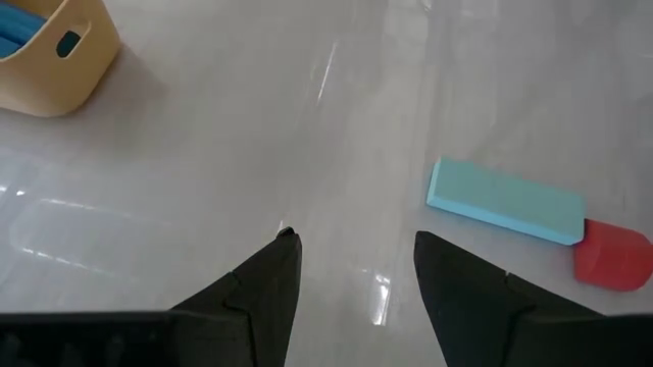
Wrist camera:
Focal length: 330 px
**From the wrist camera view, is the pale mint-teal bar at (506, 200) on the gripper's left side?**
No

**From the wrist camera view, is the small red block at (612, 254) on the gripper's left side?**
No

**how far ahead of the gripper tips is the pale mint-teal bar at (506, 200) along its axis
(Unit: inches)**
About 3in along the axis.

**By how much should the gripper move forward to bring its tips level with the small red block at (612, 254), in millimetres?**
Approx. 63mm.

